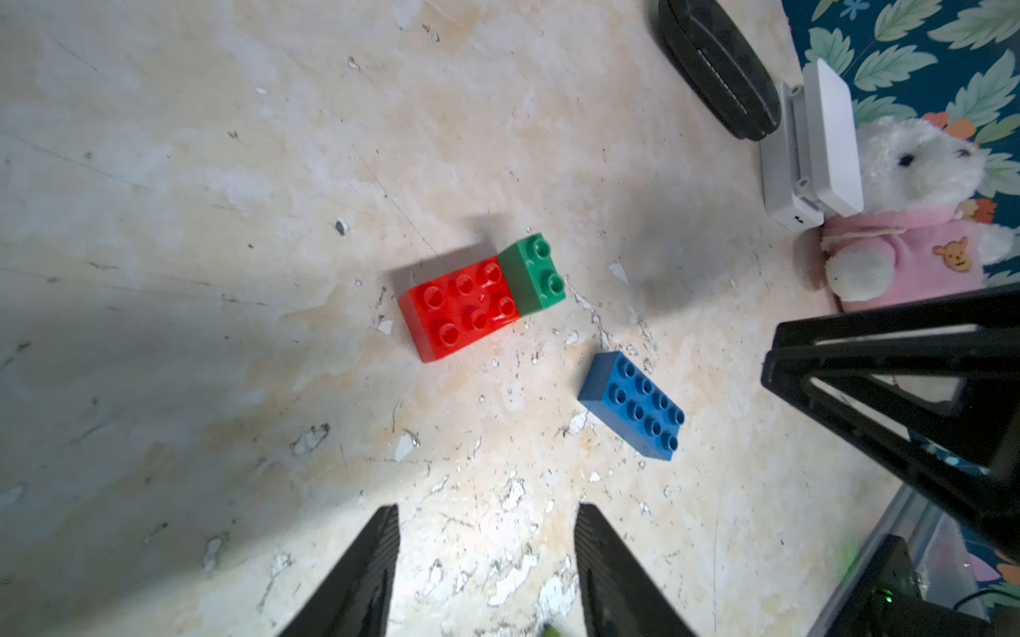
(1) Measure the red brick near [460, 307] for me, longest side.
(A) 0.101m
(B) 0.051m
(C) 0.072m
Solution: B
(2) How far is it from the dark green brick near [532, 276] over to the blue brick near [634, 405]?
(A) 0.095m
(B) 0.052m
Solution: A
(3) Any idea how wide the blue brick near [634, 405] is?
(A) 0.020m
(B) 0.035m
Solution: B
